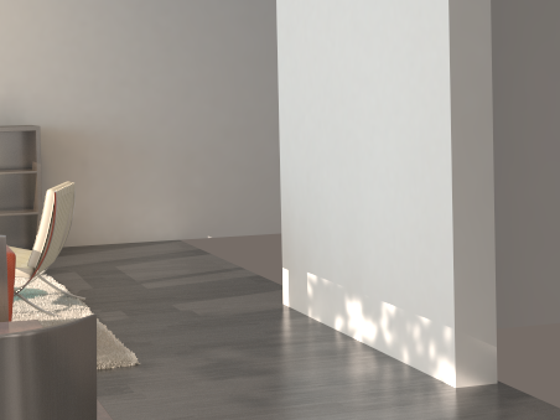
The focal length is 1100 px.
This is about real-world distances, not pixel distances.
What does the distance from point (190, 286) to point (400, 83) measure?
303 cm

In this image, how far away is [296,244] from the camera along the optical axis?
7062 millimetres

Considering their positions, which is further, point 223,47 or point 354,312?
point 223,47

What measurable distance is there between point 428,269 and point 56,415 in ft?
11.7

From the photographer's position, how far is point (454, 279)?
5.21 metres

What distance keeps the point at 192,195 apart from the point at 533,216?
4747 millimetres

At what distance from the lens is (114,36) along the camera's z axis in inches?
405

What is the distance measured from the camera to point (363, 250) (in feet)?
20.1

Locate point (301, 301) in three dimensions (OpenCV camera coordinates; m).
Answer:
(0.13, 0.58, 7.04)

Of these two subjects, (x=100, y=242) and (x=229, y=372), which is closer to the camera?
(x=229, y=372)

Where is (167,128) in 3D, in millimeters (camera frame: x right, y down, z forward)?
(-1083, -789, 10540)

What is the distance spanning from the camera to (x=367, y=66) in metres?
5.93

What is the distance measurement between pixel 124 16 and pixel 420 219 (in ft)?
18.4

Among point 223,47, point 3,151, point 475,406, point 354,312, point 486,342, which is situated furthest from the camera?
point 223,47

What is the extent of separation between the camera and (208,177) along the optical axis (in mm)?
10739

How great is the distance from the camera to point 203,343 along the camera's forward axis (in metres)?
6.21

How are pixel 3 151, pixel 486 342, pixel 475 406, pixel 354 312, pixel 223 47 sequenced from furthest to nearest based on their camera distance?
pixel 223 47
pixel 3 151
pixel 354 312
pixel 486 342
pixel 475 406

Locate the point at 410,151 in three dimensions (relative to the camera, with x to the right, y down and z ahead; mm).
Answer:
(647, -293, 5525)

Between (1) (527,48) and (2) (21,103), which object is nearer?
(1) (527,48)

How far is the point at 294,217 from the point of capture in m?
7.08

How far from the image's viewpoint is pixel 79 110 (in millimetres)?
10224

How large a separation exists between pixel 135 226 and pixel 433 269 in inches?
218

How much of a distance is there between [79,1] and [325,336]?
5077 millimetres
